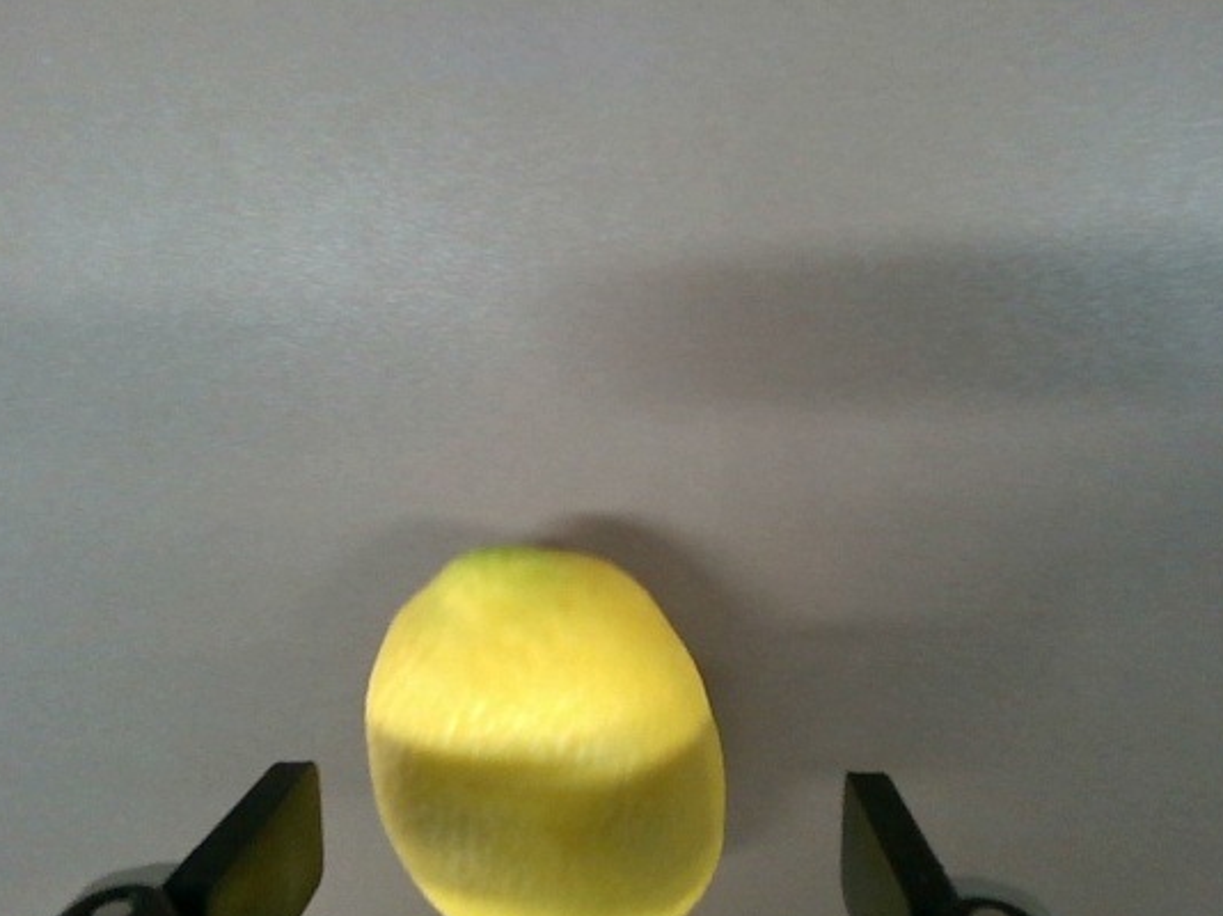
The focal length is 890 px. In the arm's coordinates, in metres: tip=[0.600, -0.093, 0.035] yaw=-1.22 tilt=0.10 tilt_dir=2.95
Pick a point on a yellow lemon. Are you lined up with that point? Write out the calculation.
Yellow lemon: at (548, 761)
Where the gripper would land: (583, 815)
Offset right in the picture: about -0.003 m
Offset up in the picture: about 0.020 m
Picture right, in the arm's axes = (cos(yaw), sin(yaw)) = (cos(-1.22), sin(-1.22)) = (0.344, -0.939)
Picture up, in the arm's axes = (-sin(yaw), cos(yaw)) = (0.939, 0.344)
Move = offset right * picture right + offset up * picture up = -0.003 * (0.344, -0.939) + 0.020 * (0.939, 0.344) = (0.018, 0.010) m
Target = tip + move = (0.600, -0.093) + (0.018, 0.010) = (0.618, -0.083) m
Length of the move = sqrt(0.018^2 + 0.010^2) = 0.021 m
Lined up (within 0.02 m)? 0.021 >= 0.02, so no
